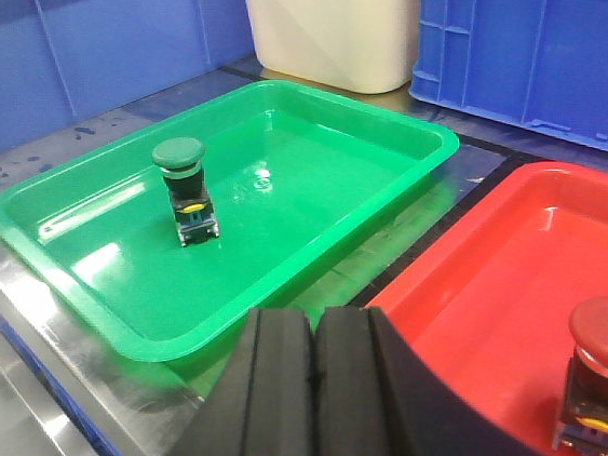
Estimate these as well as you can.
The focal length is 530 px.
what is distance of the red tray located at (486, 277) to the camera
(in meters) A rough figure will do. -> 0.35
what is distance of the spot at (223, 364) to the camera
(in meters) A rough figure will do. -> 0.31
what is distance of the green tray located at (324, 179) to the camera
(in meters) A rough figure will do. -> 0.47
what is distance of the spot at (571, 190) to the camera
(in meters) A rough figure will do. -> 0.39
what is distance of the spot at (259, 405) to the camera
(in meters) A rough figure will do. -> 0.08
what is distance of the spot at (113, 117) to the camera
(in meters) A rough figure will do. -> 0.62
